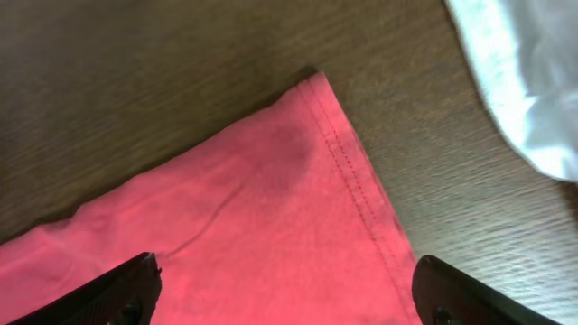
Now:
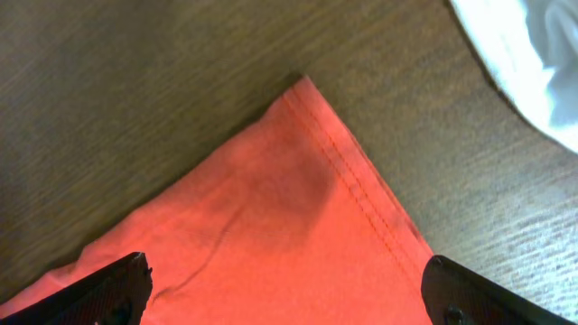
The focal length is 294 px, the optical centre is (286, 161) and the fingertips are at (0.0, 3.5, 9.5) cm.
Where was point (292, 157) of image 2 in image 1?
[298, 143]
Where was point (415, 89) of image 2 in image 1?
[416, 98]
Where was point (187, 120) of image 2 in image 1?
[201, 96]
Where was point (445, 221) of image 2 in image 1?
[425, 220]
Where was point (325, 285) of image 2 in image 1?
[310, 266]
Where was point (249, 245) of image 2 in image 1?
[244, 221]
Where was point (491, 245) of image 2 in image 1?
[462, 245]
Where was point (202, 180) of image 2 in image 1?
[209, 154]
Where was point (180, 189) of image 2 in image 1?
[185, 160]
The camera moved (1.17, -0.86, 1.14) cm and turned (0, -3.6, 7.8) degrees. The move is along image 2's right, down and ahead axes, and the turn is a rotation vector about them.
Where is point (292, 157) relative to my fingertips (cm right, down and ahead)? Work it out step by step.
Match in image 1: (298, 143)
Lens distortion: small
Corrected for the turn = (298, 143) rotated by (0, 3.6, -7.8) degrees = (314, 140)
Parallax in x = 314 - 292 = 22 px
Pixels from centre = 314 - 286 = 28 px
Depth = (focal length × move right - pixels from centre × move ahead) / parallax = (294 × 1.17 - 28 × 1.14) / 22 = (343.98 - 31.92) / 22 = 312.06 / 22 = 14.2 cm
Right of the camera = (x - centre x) × depth / focal length = (292 - 286) × 14.2 / 294 = 0.3 cm
Down from the camera = (y - centre y) × depth / focal length = (157 - 161) × 14.2 / 294 = -0.2 cm
From the fingertips = (right, down, depth) - fingertips = (0.3, -0.2, 14.2) - (0.0, 3.5, 9.5) = (0.3, -3.7, 4.7) cm
If I closed now, would that point be between the fingertips? no
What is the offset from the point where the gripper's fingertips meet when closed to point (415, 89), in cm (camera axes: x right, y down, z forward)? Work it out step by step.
Match in image 1: (416, 98)
Lens distortion: small
Corrected for the turn = (416, 98) rotated by (0, 3.6, -7.8) degrees = (428, 77)
Parallax in x = 428 - 415 = 13 px
Pixels from centre = 428 - 286 = 142 px
Depth = (focal length × move right - pixels from centre × move ahead) / parallax = (294 × 1.17 - 142 × 1.14) / 13 = (343.98 - 161.88) / 13 = 182.1 / 13 = 14.0 cm
Right of the camera = (x - centre x) × depth / focal length = (415 - 286) × 14.0 / 294 = 6.1 cm
Down from the camera = (y - centre y) × depth / focal length = (89 - 161) × 14.0 / 294 = -3.4 cm
From the fingertips = (right, down, depth) - fingertips = (6.1, -3.4, 14.0) - (0.0, 3.5, 9.5) = (6.1, -6.9, 4.5) cm
If I closed now, would that point be between the fingertips? no
